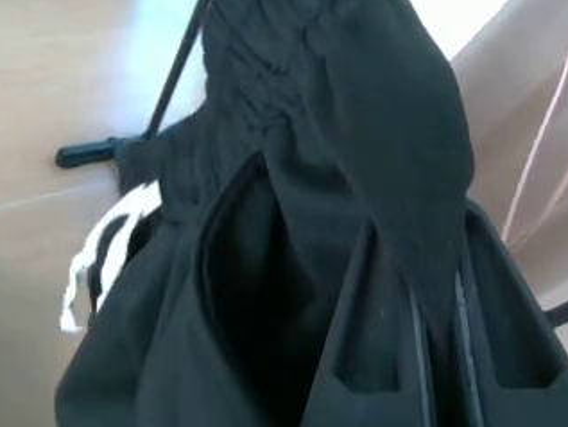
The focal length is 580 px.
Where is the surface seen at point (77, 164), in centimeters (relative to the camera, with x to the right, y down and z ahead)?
(-43.1, -10.4, 132.5)

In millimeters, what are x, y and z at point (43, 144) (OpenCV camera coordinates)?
(-499, -145, 1324)

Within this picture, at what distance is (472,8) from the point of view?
841mm

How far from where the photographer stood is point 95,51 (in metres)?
1.478

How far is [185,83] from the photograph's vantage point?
149.7 cm

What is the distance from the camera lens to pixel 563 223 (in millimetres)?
844

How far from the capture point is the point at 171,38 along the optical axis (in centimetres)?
157.4

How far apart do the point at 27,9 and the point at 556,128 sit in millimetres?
1244

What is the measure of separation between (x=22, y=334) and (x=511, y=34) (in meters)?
0.994

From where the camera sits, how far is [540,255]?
0.873 meters

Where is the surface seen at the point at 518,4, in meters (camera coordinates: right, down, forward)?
(0.328, -0.292, 0.767)

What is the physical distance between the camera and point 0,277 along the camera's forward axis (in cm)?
117.1

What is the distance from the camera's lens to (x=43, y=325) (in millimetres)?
1153

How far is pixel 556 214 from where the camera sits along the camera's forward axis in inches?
34.33
